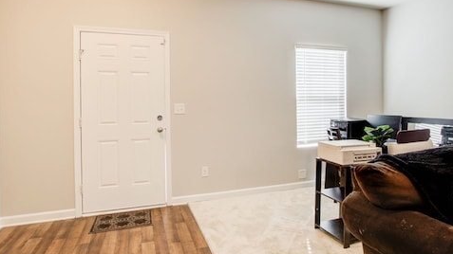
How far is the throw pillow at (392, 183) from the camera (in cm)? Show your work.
Opposite edges: (353, 167), (419, 208)
Actual size ≈ 31.8 cm
Apparent size = √((419 - 353)² + (208 - 167)²) = 78 px
Focal length ≈ 270 px
Distance = focal length × actual size / apparent size = 270 × 31.8 / 78 = 110.1 cm
